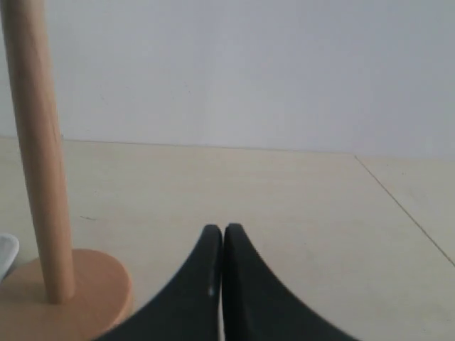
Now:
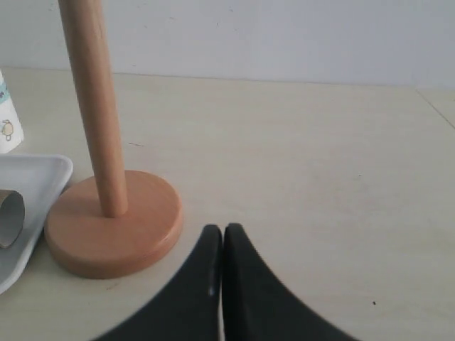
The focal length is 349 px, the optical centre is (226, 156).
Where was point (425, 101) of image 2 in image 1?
[361, 167]
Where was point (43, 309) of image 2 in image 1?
out of view
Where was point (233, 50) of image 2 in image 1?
[187, 120]
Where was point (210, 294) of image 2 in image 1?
on the gripper
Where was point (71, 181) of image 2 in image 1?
[15, 263]
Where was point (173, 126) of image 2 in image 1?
[126, 196]
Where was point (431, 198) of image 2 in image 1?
[369, 265]
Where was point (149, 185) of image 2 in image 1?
[98, 264]
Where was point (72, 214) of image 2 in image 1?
[14, 302]
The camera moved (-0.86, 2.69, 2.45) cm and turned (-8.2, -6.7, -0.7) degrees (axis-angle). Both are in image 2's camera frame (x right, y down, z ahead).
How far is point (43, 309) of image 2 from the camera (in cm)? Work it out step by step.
Same point in image 1: out of view, so can't triangulate
Estimated depth ≈ 28.0 cm
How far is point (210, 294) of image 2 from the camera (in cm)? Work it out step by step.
Same point in image 1: it moves with the camera, so can't triangulate
Estimated depth ≈ 7.5 cm
